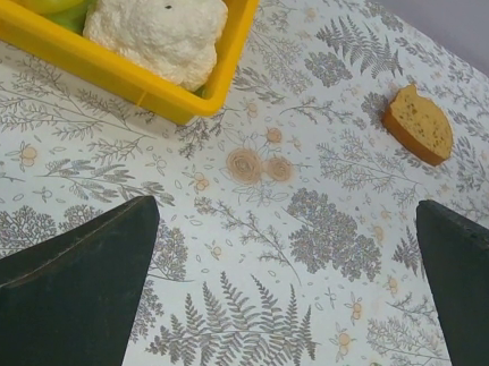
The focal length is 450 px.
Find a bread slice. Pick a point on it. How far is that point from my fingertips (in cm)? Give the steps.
Where the fingertips would meet: at (285, 209), depth ≈ 14.9 cm
Bread slice: at (415, 120), depth ≈ 59.2 cm
Ahead = object depth - fingertip depth = 59.2 - 14.9 = 44.3 cm
Right of the fingertips ≈ 17.0 cm
Down from the fingertips ≈ -6.5 cm
Total distance = √(ahead² + right² + down²) = √(44.3² + 17.0² + (-6.5)²) = 47.9 cm
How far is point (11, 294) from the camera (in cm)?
7.3
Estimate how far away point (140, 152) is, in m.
0.399
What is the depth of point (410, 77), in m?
0.664
